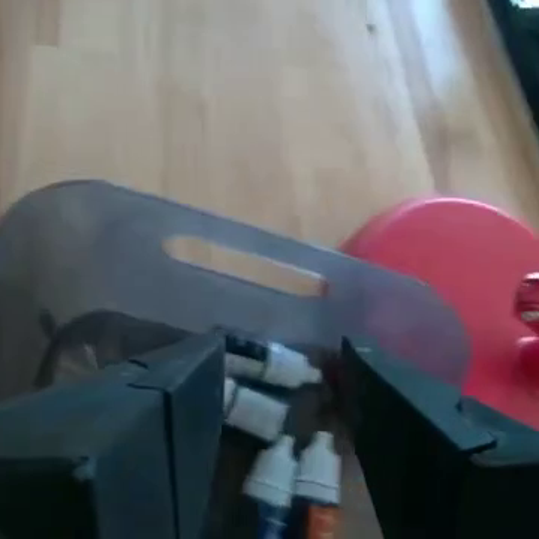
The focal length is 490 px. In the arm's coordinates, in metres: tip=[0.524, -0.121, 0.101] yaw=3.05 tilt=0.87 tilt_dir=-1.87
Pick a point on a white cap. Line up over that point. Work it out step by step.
White cap: at (268, 485)
Spot straight below the gripper: (208, 430)
Gap right in the image ≈ 0.019 m
Gap up in the image ≈ -0.021 m
Image right, in the arm's axes = (cos(yaw), sin(yaw)) = (cos(3.05), sin(3.05)) = (-0.996, 0.091)
Image up, in the arm's axes = (-sin(yaw), cos(yaw)) = (-0.091, -0.996)
Move = gap right · image right + gap up · image up = 0.019 · (-0.996, 0.091) + (-0.021) · (-0.091, -0.996) = (-0.017, 0.023) m
Goal = tip + move = (0.524, -0.121) + (-0.017, 0.023) = (0.507, -0.098) m
Length of the move = √((-0.017)² + 0.023²) = 0.029 m
Lined up before moving (within 0.02 m)? 0.029 ≥ 0.02, so no
